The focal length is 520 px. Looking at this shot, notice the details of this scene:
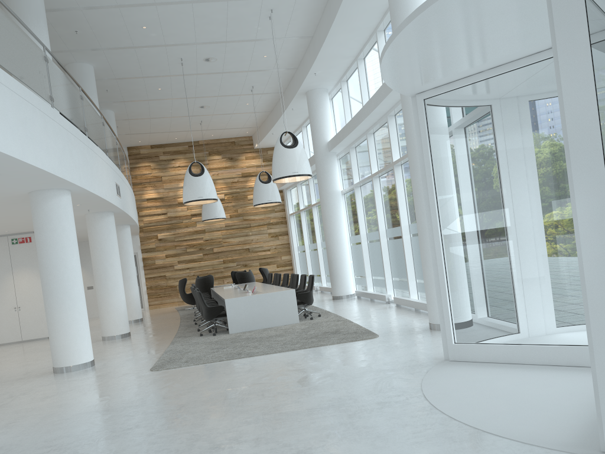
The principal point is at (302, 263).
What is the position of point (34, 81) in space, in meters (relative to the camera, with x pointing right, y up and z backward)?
(-3.86, 2.61, -7.54)

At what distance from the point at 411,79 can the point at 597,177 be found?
9.40 ft

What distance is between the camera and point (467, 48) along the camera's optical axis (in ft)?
15.7

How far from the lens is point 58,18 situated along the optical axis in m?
10.3

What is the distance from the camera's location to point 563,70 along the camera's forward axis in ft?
10.2

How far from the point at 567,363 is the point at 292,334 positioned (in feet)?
17.2

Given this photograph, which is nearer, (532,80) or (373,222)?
(532,80)

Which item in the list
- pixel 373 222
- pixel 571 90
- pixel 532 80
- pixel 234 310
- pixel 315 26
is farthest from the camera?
pixel 373 222

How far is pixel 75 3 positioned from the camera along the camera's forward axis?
9.87m

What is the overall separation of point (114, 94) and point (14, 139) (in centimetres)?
935

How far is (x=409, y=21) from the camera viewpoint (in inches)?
159

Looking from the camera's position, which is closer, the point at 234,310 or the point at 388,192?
the point at 234,310

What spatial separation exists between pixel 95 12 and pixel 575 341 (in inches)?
402

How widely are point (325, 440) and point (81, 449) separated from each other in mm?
2229

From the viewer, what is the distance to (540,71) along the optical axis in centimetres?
518

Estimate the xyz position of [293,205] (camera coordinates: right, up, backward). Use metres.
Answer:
(-0.36, 2.43, -22.04)

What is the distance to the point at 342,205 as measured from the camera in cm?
1618

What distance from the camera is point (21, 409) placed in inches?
258

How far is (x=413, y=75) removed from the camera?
211 inches

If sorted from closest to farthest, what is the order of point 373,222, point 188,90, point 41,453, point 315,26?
1. point 41,453
2. point 315,26
3. point 373,222
4. point 188,90

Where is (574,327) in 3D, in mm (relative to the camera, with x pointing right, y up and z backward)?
(2706, -635, -5211)

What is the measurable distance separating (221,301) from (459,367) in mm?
12308

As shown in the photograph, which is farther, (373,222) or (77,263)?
(373,222)
